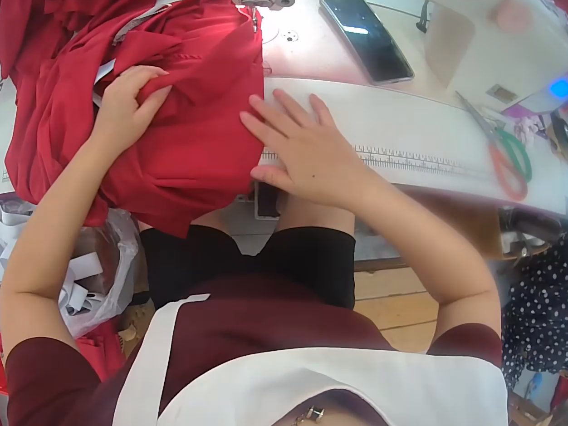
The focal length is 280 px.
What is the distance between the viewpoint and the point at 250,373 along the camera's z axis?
0.500 ft

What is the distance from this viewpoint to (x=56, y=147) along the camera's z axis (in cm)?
25.4

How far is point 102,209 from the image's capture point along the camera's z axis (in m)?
0.314

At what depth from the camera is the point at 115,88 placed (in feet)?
0.805

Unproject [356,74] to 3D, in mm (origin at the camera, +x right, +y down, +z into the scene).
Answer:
(99, -182, 324)

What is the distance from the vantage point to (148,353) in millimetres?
166

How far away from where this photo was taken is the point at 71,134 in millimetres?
253

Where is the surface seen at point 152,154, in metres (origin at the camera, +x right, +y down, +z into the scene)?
(-0.148, -0.071, 0.292)

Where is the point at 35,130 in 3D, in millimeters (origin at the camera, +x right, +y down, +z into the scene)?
(-339, -132, 262)

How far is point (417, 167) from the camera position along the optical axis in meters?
0.322

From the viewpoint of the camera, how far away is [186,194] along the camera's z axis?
33.6 centimetres

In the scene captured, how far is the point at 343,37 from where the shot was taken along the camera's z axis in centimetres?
32.3

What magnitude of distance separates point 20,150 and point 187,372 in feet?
1.259
